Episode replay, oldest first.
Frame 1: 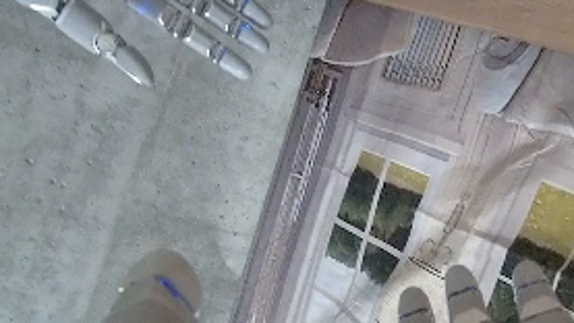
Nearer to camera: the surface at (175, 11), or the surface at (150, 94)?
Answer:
The surface at (175, 11), I think.
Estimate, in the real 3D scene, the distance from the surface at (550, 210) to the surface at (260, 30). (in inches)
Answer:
They're about 14.7 in apart.
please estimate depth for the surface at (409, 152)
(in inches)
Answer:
The surface at (409, 152) sits about 28.8 in away.
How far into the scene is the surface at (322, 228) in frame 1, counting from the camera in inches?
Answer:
Roughly 33.5 in from the viewpoint.
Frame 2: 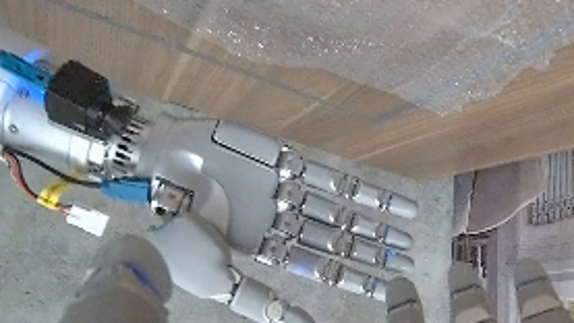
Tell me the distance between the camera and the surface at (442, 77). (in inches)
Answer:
20.1 in from the camera.
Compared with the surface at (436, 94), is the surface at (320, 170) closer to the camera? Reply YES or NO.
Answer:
YES
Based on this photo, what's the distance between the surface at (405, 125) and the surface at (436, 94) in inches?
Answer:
Somewhere around 5.7 in.
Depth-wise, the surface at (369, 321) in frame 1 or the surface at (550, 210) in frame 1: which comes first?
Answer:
Pretty sure it's the surface at (550, 210) in frame 1.
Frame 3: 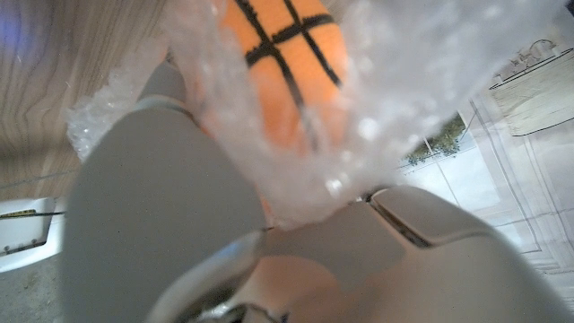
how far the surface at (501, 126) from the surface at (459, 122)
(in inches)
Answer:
The distance is about 2.6 in.
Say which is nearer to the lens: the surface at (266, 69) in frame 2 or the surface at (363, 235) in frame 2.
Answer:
The surface at (363, 235) in frame 2, by the look of it.
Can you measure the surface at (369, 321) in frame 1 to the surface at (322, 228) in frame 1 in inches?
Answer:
It comes to 8.1 in.
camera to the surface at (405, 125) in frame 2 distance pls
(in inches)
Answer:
Approximately 27.3 in.
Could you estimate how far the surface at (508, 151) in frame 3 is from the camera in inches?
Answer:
Somewhere near 16.5 in.
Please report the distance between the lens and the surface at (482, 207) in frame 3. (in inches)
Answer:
Looks like 19.1 in.
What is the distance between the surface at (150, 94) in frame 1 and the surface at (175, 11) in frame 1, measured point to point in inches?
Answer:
Around 21.4 in.
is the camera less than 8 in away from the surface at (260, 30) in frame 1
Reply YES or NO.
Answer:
NO
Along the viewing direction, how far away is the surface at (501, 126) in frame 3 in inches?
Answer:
About 15.8 in.
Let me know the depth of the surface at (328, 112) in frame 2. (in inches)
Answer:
Around 28.0 in.
